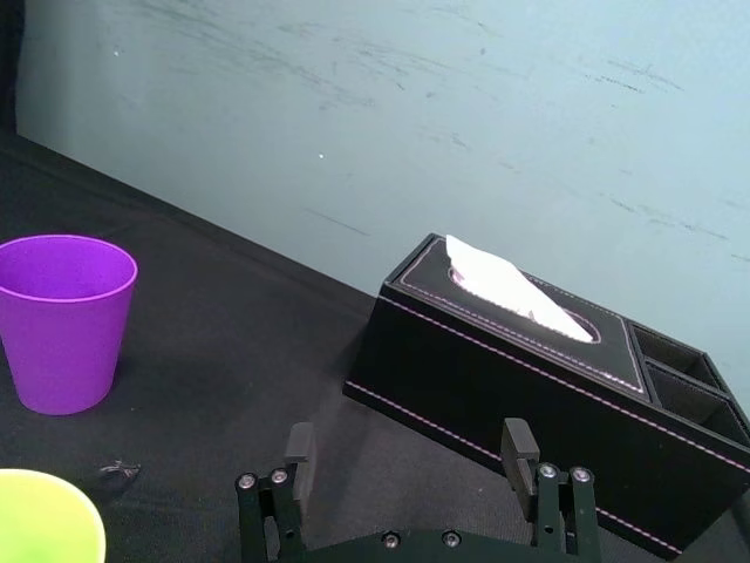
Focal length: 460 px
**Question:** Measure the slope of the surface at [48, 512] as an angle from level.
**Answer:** 80 degrees

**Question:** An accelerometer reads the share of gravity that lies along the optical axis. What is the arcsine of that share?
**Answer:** 27 degrees

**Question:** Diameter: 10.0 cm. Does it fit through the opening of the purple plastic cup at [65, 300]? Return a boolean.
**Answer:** false

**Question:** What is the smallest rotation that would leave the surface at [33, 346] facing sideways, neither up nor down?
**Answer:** 7 degrees

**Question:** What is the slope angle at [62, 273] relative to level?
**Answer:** 80 degrees

